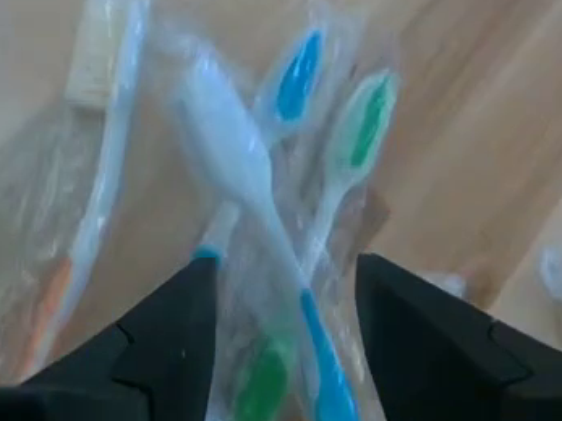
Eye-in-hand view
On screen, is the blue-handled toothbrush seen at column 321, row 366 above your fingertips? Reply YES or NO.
NO
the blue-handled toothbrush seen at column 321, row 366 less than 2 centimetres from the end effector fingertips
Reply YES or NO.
NO
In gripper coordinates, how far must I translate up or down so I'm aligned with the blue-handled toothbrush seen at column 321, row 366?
down by 3.5 centimetres
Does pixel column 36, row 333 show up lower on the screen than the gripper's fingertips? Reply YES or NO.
YES
